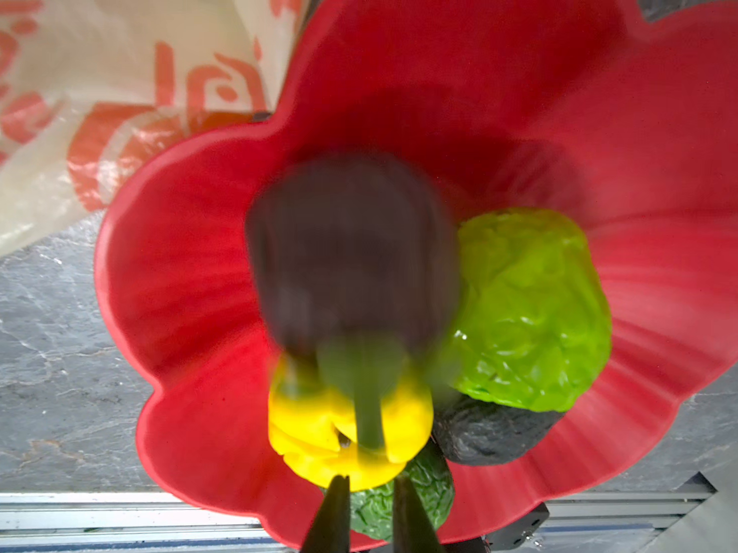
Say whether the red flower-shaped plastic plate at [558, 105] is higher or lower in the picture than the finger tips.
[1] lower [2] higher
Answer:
2
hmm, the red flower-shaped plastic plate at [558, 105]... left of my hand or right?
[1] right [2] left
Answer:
1
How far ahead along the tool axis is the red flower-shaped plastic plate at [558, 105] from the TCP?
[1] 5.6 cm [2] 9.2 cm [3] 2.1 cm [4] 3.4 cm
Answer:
1
